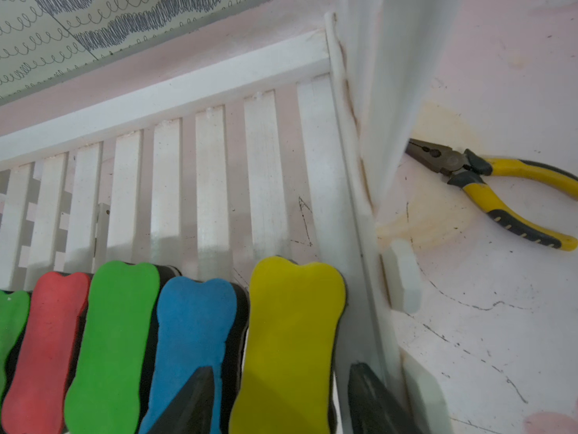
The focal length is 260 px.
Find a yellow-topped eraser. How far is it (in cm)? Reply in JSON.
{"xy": [279, 427], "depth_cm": 9.5}
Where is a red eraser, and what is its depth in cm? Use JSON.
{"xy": [34, 401], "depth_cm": 12.2}
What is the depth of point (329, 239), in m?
0.125
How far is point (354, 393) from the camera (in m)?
0.085
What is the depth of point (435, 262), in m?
0.230
